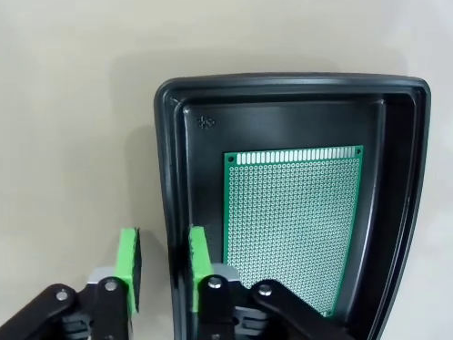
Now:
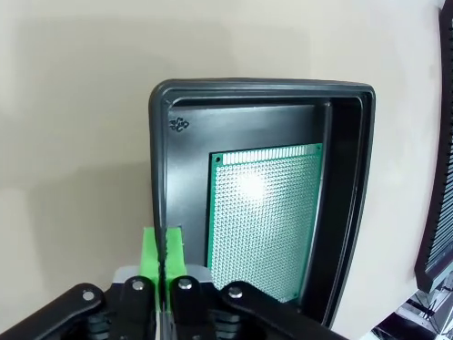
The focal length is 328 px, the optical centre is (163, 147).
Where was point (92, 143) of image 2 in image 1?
out of view
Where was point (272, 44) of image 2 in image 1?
[120, 72]
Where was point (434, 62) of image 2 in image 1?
out of view
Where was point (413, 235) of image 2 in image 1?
out of view
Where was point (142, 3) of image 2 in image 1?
out of view
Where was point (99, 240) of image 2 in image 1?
out of view
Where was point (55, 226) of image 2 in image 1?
out of view
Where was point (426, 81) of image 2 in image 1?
out of view
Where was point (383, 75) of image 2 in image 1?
[410, 67]
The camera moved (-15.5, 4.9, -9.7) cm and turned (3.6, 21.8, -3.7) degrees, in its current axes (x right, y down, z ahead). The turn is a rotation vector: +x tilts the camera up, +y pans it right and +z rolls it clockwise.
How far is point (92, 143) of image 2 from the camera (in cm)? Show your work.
Same point in image 1: out of view, so can't triangulate
Estimated depth ≈ 19.7 cm
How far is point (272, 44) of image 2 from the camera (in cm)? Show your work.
Same point in image 1: (120, 72)
Lens distortion: too large to triangulate
Estimated depth ≈ 23.1 cm
